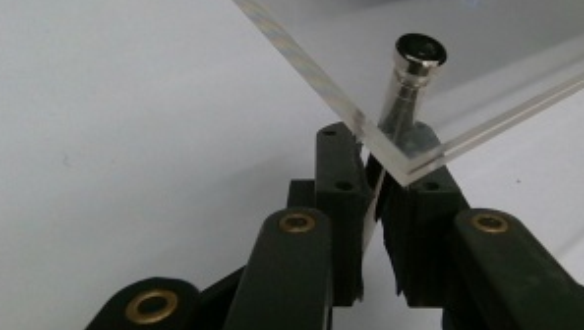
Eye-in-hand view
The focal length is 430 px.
**Question:** How far off is the spot at pixel (x=537, y=211) from whoever took this picture in meters?
**Answer:** 0.135 m

**Question:** How far off is the spot at pixel (x=189, y=12) from whoever took this picture in meters?
**Answer:** 0.150 m

**Question:** How far off is the spot at pixel (x=343, y=268) from whoever took this picture in meters?
**Answer:** 0.077 m

**Question:** How far off is the spot at pixel (x=386, y=317) from whoever took this picture in meters?
**Answer:** 0.110 m

**Question:** How far off is the spot at pixel (x=525, y=197) from whoever took this picture in meters?
**Answer:** 0.137 m

**Question:** How far off is the spot at pixel (x=181, y=122) from whoever took this picture in meters?
**Answer:** 0.128 m

